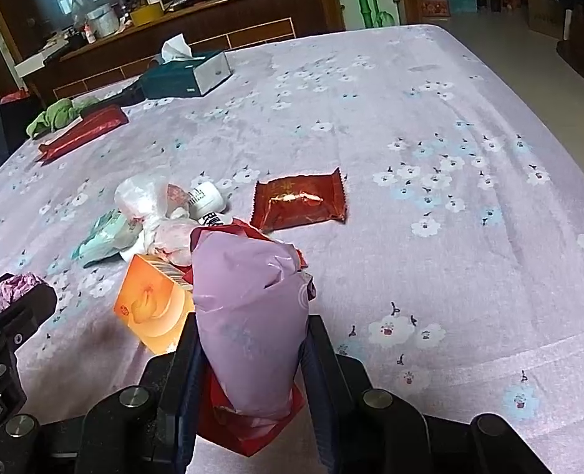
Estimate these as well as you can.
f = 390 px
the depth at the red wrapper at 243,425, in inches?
4.3

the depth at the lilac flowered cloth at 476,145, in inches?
13.2

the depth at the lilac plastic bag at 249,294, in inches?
4.2

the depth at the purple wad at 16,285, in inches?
6.5

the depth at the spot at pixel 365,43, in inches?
24.7

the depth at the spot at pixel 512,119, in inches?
13.7

